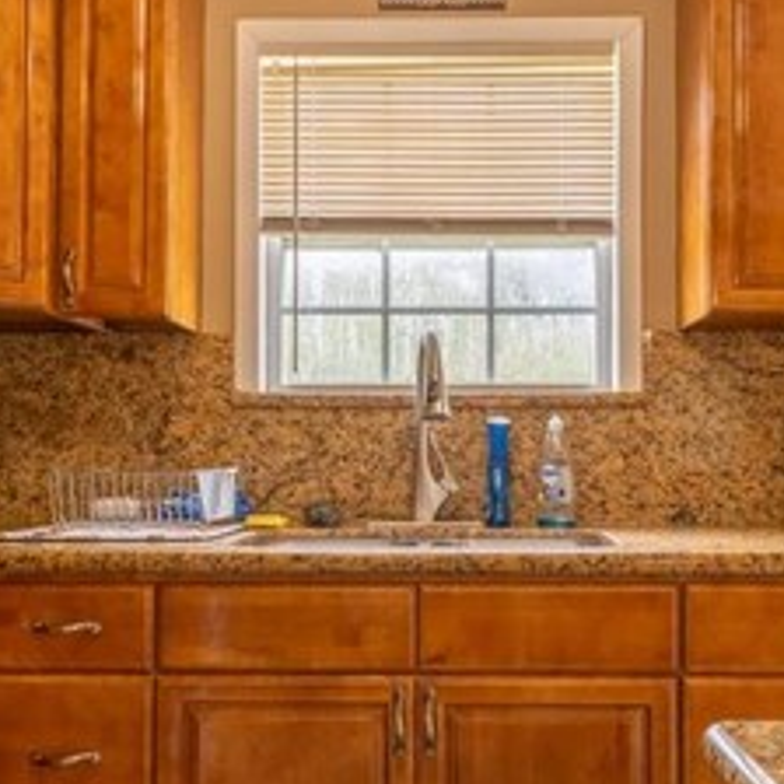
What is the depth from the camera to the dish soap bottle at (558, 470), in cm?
260.2
